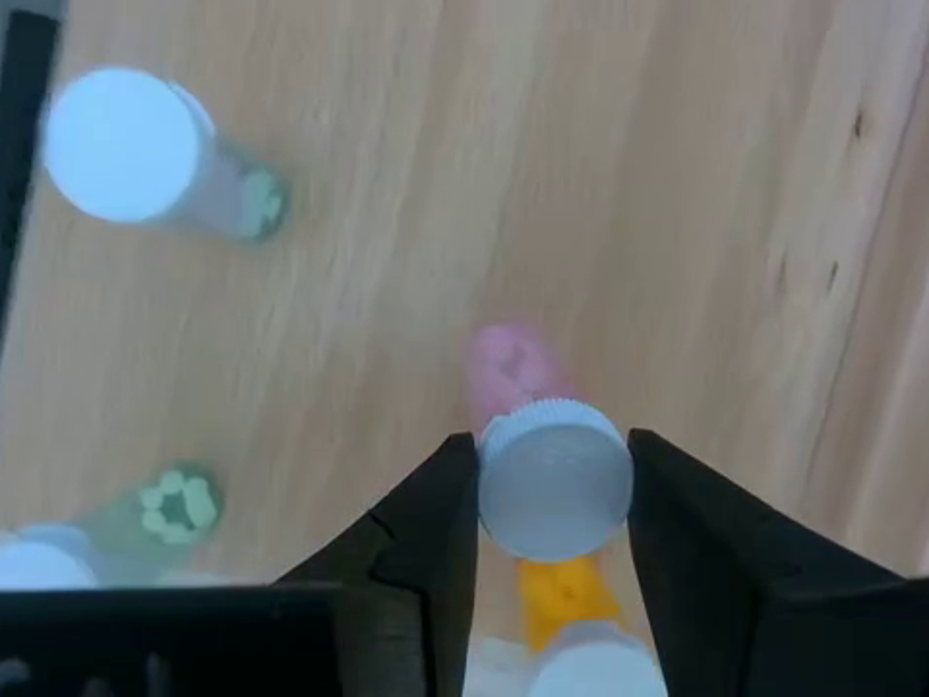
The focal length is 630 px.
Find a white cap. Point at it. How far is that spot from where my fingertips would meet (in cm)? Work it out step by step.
Where the fingertips would meet: pixel (546, 464), depth ≈ 11.0 cm
White cap: pixel (552, 452), depth ≈ 9.2 cm
Ahead = object depth − fingertip depth = 9.2 − 11.0 = -1.8 cm
Right of the fingertips ≈ -0.1 cm
Down from the fingertips ≈ -0.5 cm
Distance = √(ahead² + right² + down²) = √((-1.8)² + (-0.1)² + (-0.5)²) = 1.9 cm
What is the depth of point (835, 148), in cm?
31.3
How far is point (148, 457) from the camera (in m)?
0.163
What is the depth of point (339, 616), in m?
0.040
